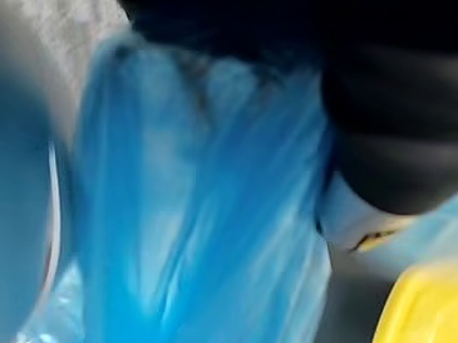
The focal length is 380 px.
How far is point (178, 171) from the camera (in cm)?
11.1
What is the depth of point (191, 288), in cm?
11.6
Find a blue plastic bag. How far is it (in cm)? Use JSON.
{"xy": [202, 263], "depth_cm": 11.5}
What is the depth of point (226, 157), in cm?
10.9
